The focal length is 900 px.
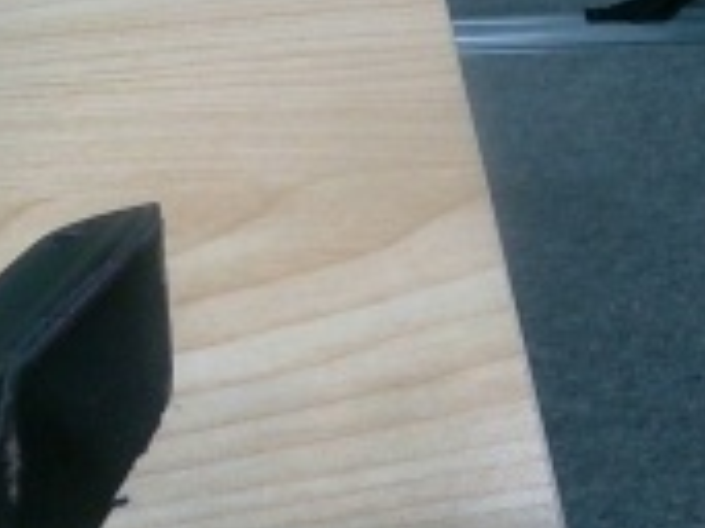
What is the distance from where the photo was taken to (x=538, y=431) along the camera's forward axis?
0.14 metres

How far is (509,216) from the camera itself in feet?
3.40

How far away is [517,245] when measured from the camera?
3.299 feet

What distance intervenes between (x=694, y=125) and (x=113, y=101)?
1.05m

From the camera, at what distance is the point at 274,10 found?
0.768 ft

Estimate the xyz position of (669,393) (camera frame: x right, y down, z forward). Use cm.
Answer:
(30.8, 12.6, 85.2)

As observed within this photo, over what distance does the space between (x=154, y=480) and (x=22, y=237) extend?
64 mm

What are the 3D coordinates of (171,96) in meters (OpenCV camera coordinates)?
(-0.041, -0.039, 0.210)

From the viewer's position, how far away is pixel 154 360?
0.319 ft

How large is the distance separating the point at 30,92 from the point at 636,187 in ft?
3.08

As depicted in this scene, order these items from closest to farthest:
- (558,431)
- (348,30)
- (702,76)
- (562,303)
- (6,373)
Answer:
(6,373) → (348,30) → (558,431) → (562,303) → (702,76)

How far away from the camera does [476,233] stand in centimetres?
17.3

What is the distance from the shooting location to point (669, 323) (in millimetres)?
911

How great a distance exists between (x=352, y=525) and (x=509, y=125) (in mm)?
1059

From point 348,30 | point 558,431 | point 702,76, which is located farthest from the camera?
point 702,76

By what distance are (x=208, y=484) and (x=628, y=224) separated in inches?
36.92

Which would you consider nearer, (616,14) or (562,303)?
(562,303)

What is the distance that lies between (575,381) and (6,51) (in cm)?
73.3

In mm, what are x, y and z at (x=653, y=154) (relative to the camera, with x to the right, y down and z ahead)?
(376, -136, 1087)

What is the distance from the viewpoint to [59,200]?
0.19m

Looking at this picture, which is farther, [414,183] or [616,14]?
[616,14]

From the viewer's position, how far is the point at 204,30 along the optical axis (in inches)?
8.99

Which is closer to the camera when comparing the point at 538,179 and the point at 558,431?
the point at 558,431
